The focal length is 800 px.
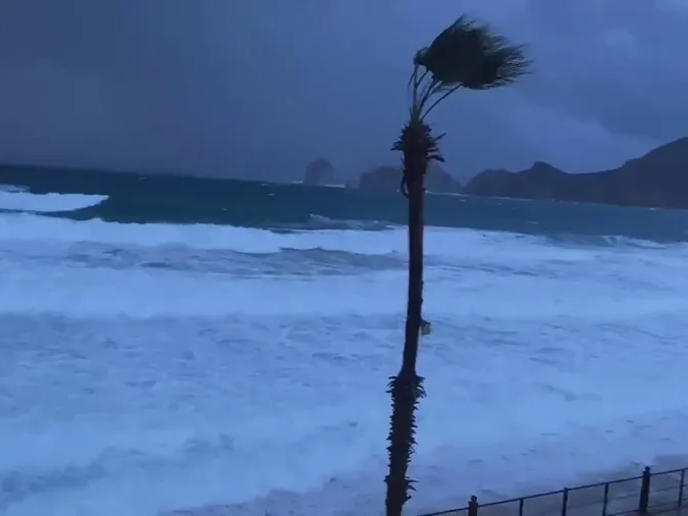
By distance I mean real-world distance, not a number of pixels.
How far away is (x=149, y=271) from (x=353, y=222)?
4123cm

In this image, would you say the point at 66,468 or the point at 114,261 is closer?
the point at 66,468

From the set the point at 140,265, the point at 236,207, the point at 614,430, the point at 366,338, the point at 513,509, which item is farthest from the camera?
the point at 236,207

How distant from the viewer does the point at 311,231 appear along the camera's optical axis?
184 ft

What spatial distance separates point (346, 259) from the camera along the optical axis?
40165 millimetres

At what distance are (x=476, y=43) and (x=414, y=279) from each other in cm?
165

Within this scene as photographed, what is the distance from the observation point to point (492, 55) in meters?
5.05

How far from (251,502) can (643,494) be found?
5130mm

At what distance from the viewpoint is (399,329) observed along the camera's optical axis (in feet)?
77.5

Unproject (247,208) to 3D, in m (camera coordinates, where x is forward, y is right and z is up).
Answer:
(77.65, -9.44, 4.82)

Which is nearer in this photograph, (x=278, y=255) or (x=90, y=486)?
(x=90, y=486)

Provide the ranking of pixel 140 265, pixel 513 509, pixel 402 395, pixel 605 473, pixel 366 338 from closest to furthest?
1. pixel 402 395
2. pixel 513 509
3. pixel 605 473
4. pixel 366 338
5. pixel 140 265

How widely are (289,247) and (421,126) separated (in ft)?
127

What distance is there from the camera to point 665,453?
1392 centimetres

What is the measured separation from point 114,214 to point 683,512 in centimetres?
5353

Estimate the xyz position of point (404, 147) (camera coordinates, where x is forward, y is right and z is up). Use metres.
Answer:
(5.32, 0.40, 0.74)

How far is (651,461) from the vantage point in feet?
44.0

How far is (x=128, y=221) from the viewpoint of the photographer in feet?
178

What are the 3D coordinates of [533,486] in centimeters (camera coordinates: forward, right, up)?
(1199, 283, -342)

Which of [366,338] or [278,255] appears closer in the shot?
[366,338]

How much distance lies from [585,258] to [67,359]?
40651mm

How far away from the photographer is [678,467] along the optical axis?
12938mm

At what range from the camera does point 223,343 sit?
67.6 feet
